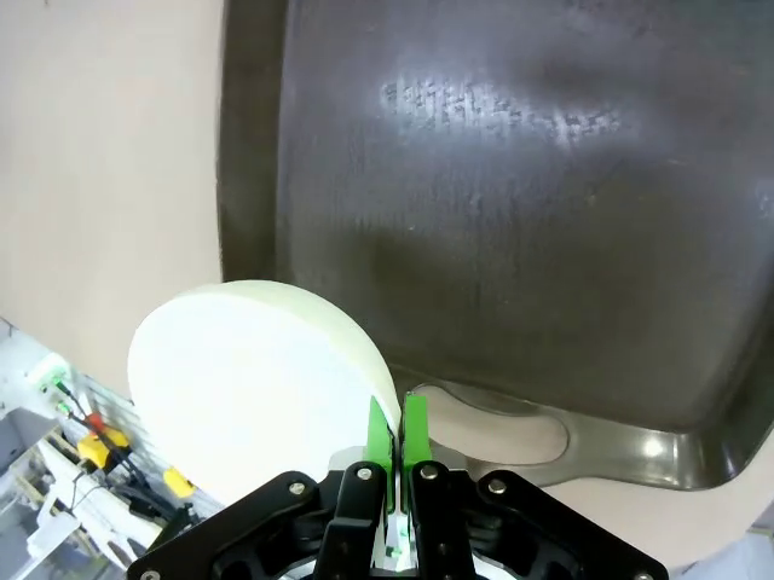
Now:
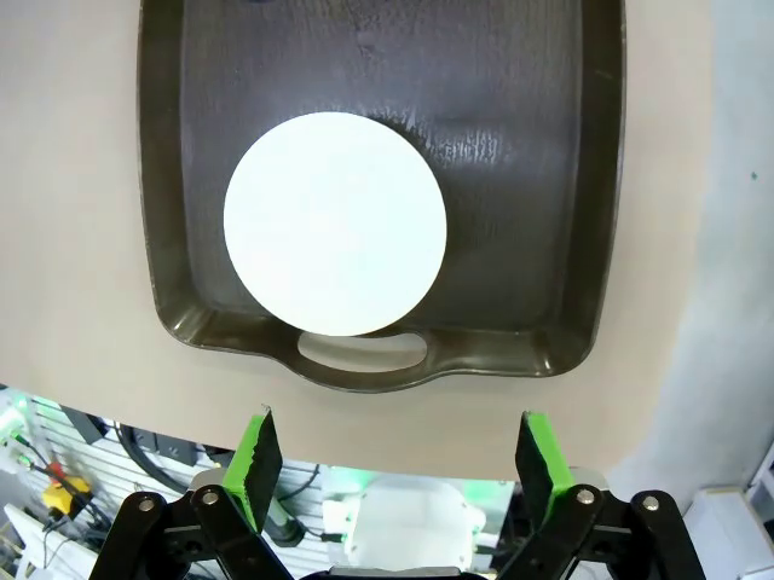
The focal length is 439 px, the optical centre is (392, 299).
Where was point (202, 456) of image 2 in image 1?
hidden
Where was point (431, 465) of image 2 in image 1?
hidden
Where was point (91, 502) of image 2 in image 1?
[128, 457]
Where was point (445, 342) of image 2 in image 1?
[589, 436]
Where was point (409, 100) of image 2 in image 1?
[625, 127]
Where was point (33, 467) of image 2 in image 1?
[71, 416]
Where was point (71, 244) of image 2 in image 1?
[125, 223]
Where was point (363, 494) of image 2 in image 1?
hidden
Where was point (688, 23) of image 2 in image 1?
out of view
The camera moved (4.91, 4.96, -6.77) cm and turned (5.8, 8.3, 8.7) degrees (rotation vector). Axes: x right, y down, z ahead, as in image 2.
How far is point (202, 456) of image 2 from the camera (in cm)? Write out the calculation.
In image 1: hidden, so can't triangulate
Depth by eye: about 56.4 cm
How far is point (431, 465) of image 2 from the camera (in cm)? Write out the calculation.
In image 1: hidden, so can't triangulate
Depth by eye: about 32.7 cm
